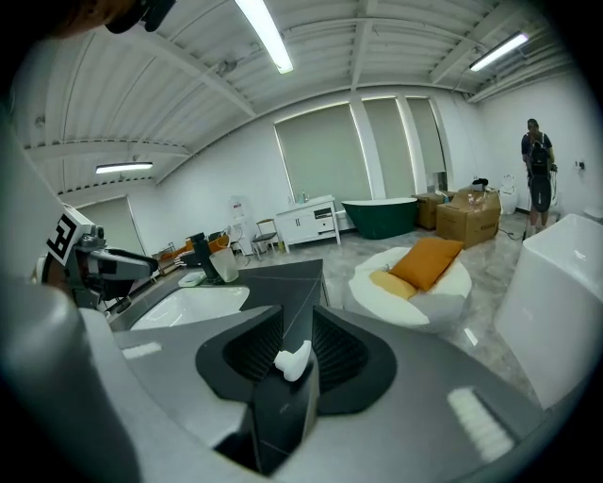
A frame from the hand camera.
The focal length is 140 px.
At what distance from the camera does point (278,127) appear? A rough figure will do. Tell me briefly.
Roughly 2.3 m.

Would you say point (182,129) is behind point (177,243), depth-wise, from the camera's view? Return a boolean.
false

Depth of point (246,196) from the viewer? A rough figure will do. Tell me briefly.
Roughly 2.8 m.

